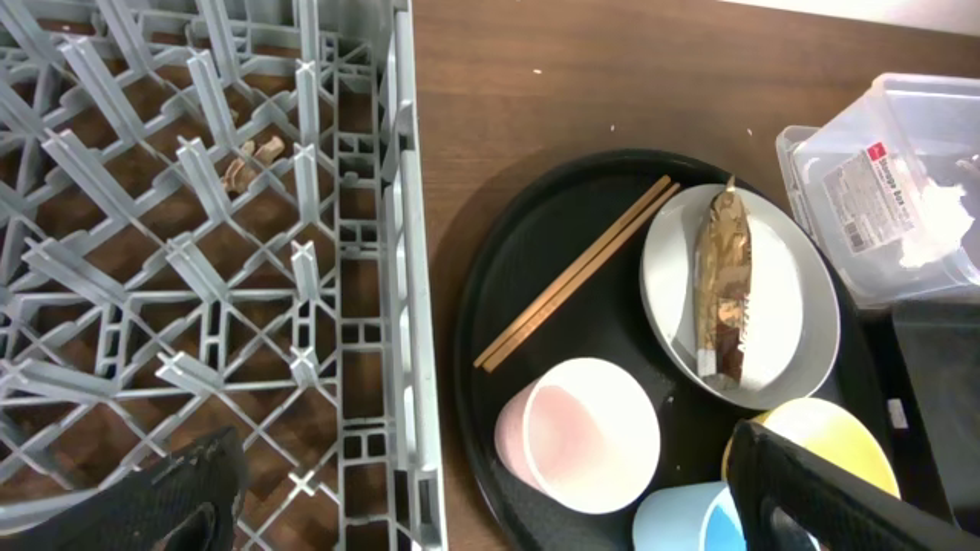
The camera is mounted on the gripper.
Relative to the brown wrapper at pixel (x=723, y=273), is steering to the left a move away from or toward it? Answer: Away from
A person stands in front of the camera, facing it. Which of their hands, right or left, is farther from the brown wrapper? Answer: Right
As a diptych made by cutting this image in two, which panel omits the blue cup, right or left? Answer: Left
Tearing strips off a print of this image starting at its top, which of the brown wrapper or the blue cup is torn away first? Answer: The brown wrapper
